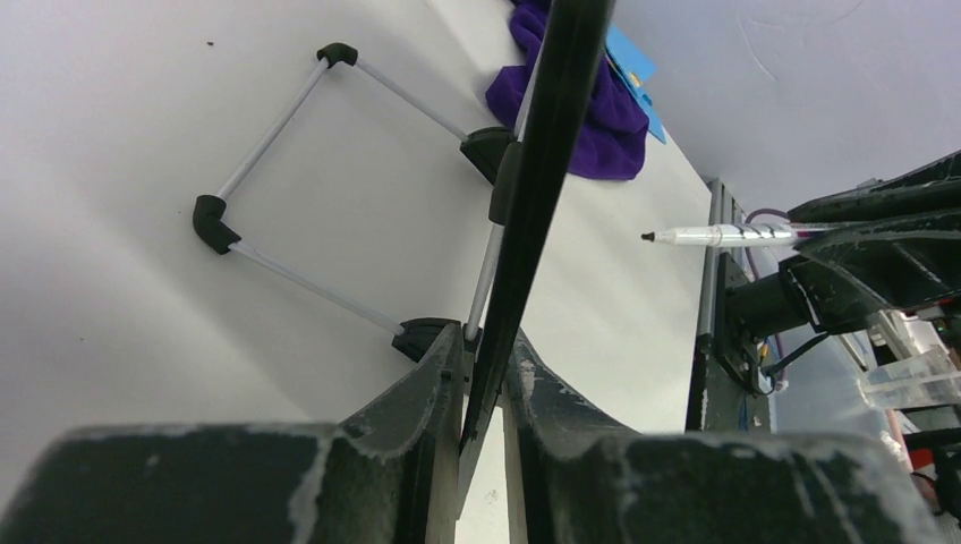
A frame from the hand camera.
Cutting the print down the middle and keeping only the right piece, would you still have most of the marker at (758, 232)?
yes
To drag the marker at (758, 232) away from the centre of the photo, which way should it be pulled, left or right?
right
